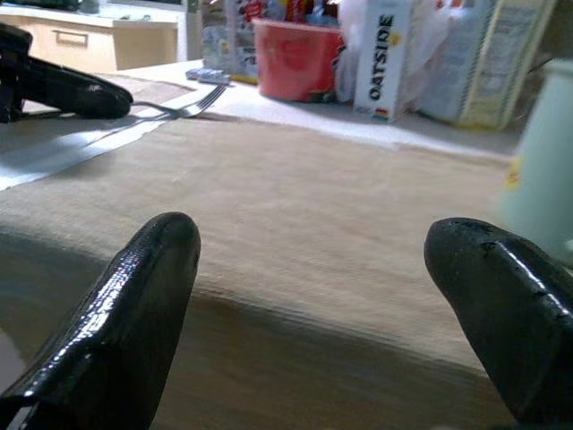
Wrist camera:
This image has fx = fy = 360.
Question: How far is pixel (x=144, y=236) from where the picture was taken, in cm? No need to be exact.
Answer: roughly 8 cm

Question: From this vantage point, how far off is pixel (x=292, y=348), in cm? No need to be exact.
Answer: roughly 13 cm

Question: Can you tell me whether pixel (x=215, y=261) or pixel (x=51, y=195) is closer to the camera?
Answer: pixel (x=215, y=261)

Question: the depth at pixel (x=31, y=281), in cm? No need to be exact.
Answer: roughly 16 cm

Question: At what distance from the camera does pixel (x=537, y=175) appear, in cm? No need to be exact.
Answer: roughly 18 cm

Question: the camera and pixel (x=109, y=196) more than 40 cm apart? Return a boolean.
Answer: false

